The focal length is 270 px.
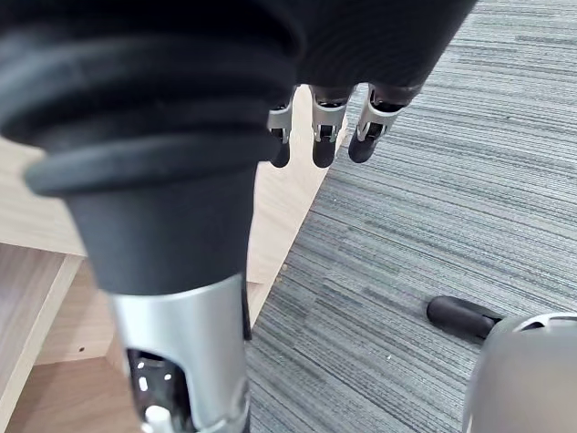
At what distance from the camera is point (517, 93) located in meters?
0.58

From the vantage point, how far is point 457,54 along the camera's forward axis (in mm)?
662

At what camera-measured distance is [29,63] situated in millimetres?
39

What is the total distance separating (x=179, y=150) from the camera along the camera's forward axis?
0.144ft

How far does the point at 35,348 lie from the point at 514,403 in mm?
447

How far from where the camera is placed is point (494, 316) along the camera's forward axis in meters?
0.47

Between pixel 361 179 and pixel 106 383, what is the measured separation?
2.585 ft

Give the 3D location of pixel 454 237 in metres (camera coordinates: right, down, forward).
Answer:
(0.334, 0.043, 0.558)

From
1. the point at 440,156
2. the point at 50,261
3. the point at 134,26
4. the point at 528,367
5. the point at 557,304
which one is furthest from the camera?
the point at 440,156

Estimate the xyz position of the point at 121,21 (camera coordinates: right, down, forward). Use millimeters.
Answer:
(-23, -27, 38)

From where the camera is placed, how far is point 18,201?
217 millimetres

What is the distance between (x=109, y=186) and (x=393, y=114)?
0.14 metres

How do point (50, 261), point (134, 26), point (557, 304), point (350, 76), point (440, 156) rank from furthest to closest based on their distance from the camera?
point (440, 156)
point (557, 304)
point (50, 261)
point (350, 76)
point (134, 26)

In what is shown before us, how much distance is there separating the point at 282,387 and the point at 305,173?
48.8cm

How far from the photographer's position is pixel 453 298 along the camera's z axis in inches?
20.43

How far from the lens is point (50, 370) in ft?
1.87

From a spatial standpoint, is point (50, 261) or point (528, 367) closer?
point (528, 367)

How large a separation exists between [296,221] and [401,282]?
0.879ft

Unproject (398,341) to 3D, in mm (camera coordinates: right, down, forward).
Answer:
(220, 250, 541)

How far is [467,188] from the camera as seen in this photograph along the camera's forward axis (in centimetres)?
57.5

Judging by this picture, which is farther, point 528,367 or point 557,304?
point 557,304

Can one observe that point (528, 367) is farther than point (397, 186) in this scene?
No
